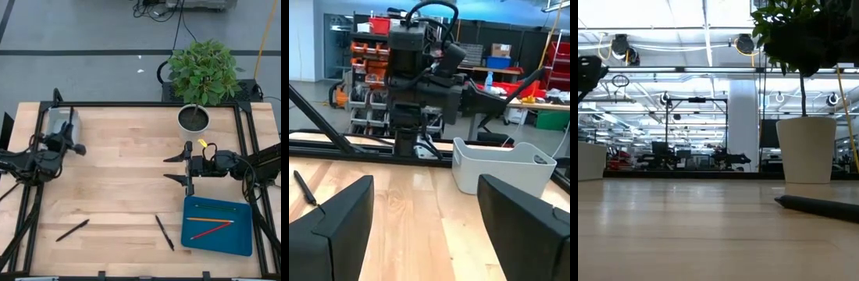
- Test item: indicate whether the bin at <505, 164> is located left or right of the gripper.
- Right for the bin at <505, 164>.
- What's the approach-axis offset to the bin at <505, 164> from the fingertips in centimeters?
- Something like 34.7 centimeters.
